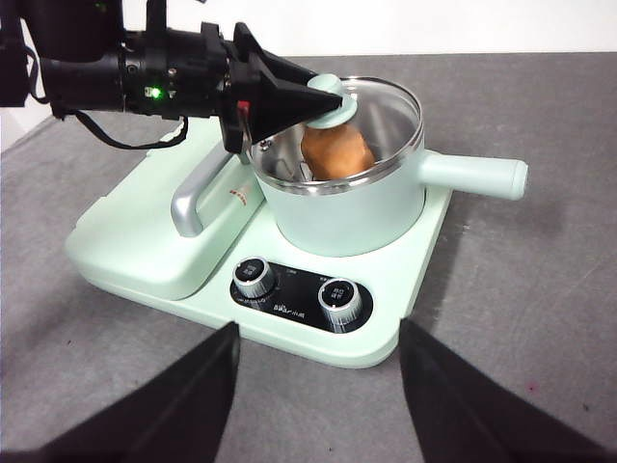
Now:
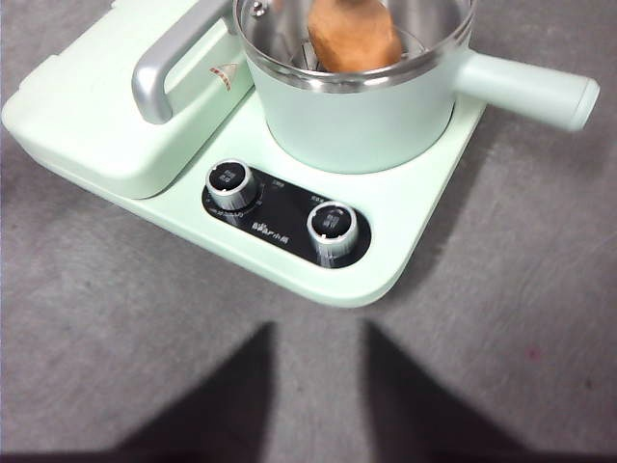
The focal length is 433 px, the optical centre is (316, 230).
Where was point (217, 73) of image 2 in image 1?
[235, 194]
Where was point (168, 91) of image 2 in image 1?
[198, 211]
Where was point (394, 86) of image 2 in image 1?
[372, 183]
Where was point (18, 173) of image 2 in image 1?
[71, 296]
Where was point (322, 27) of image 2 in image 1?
[312, 150]
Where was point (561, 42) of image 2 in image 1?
[509, 134]
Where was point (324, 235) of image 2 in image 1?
[333, 305]
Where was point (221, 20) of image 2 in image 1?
[235, 156]
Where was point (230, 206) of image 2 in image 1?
[254, 294]
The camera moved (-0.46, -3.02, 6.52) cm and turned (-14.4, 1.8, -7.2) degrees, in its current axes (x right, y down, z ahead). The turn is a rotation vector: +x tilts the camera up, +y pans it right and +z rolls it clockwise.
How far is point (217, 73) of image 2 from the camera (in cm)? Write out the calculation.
Match in image 1: (235, 194)
Lens distortion: small
Corrected for the turn = (235, 194) rotated by (14.4, -1.8, 7.2) degrees = (228, 68)
Shift in x = 228 - 217 = 11 px
Pixels from centre = 228 - 316 = -88 px
Depth = (focal length * move right - pixels from centre * move ahead) / shift = (433 * (-0.46) - (-88) * 6.52) / 11 = (-199.18 - (-573.76)) / 11 = 374.58 / 11 = 34.1 cm
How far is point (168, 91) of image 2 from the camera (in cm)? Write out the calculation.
Match in image 1: (198, 211)
Lens distortion: small
Corrected for the turn = (198, 211) rotated by (14.4, -1.8, 7.2) degrees = (188, 81)
Shift in x = 188 - 168 = 20 px
Pixels from centre = 188 - 316 = -128 px
Depth = (focal length * move right - pixels from centre * move ahead) / shift = (433 * (-0.46) - (-128) * 6.52) / 20 = (-199.18 - (-834.56)) / 20 = 635.38 / 20 = 31.8 cm
